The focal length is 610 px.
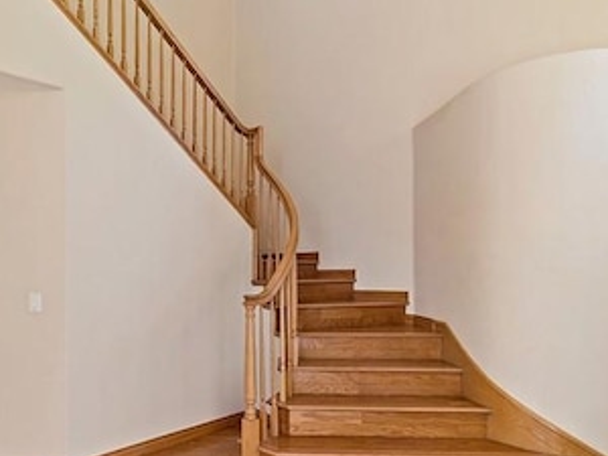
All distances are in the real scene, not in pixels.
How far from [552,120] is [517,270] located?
2.85ft

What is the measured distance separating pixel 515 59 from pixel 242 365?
3043 millimetres

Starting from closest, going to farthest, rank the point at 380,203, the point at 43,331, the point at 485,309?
the point at 43,331
the point at 485,309
the point at 380,203

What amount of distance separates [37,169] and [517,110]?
9.36 feet

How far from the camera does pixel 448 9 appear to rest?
17.0 feet

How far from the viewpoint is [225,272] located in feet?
15.4

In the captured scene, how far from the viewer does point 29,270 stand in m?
3.41

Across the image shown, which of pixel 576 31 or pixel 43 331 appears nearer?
pixel 43 331

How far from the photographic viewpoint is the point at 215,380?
15.1 feet

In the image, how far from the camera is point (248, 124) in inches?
244

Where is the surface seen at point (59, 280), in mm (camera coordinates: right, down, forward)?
(-1436, 309, 3409)

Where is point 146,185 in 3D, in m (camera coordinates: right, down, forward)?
(-1.07, -0.28, 4.05)

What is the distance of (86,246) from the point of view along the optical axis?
11.7 feet

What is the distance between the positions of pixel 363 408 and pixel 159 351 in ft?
4.60

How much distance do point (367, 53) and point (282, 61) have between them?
909 millimetres

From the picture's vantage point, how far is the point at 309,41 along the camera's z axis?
5.87 metres

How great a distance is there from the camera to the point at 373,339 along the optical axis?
4443 millimetres

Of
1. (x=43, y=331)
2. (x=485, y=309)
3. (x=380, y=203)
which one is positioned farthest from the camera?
(x=380, y=203)

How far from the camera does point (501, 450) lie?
365cm

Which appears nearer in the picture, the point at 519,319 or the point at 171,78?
the point at 519,319

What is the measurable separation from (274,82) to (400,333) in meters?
2.82

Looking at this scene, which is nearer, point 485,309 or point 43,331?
point 43,331

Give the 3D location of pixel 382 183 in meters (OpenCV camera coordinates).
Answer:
(0.61, -0.36, 5.35)
